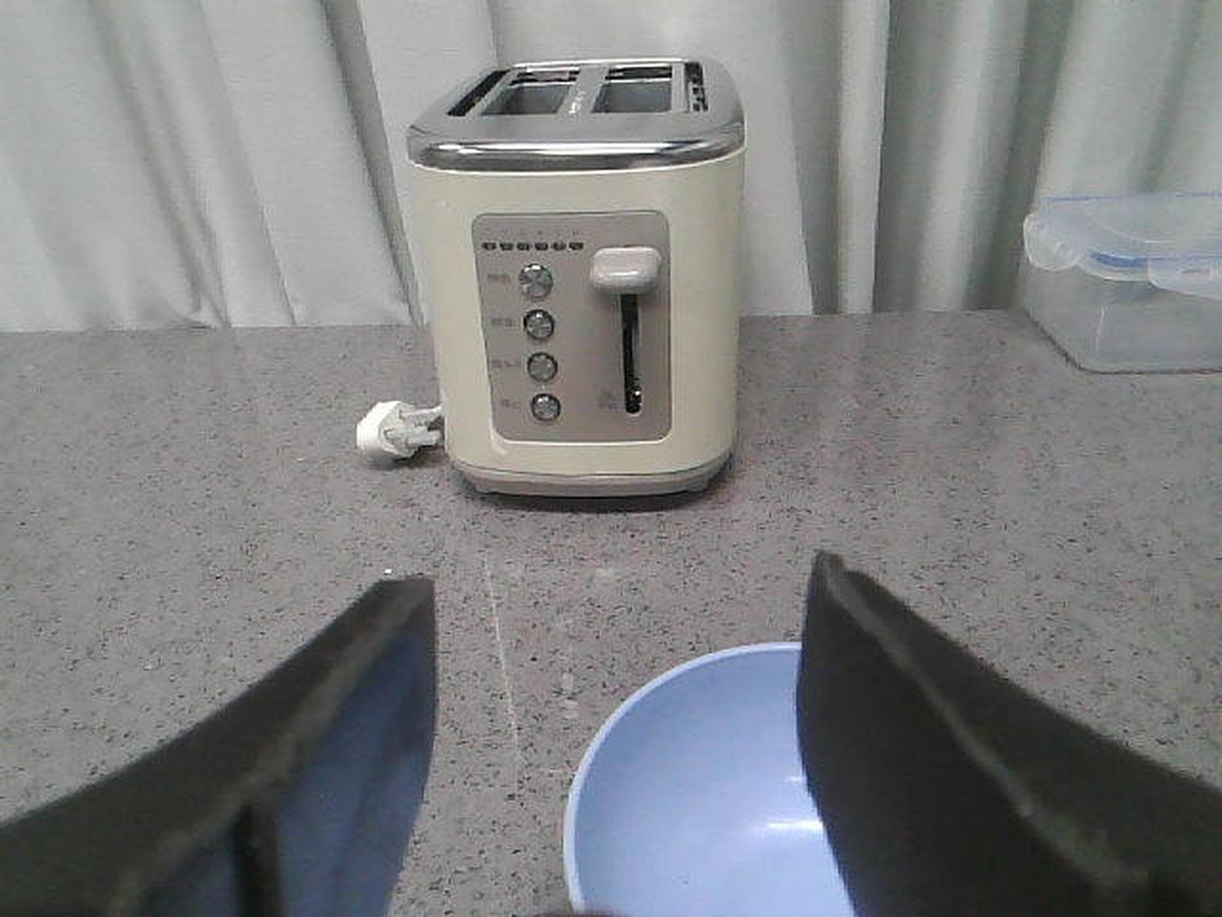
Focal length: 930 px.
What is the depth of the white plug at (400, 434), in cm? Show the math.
Real size ~ 3.0 cm
Edge pixels: (400, 402), (400, 457)
Size in the image = 457 - 402 = 55 px
Distance from the camera = focal length * real size / size in the image = 930 * 3.0 / 55 = 50.7 cm
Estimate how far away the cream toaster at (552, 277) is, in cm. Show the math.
Real size ~ 14.2 cm
Edge pixels: (421, 277), (739, 277)
Size in the image = 739 - 421 = 318 px
Distance from the camera = focal length * real size / size in the image = 930 * 14.2 / 318 = 41.5 cm
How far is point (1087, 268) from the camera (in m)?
0.553
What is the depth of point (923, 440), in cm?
51.7
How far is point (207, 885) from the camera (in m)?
0.064
